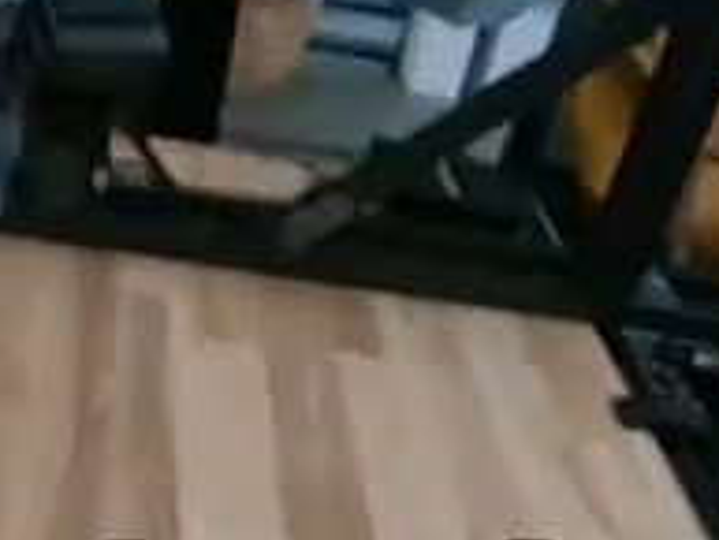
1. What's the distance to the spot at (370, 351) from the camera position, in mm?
757 millimetres or so.
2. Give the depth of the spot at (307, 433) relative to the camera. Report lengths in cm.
Its depth is about 66.0 centimetres.
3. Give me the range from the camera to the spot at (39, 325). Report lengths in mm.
685 millimetres from the camera.
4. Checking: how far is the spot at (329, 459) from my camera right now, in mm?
645 millimetres.
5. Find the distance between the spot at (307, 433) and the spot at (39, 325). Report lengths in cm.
Just about 16.9 centimetres.
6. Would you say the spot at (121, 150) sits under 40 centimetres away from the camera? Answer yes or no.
no
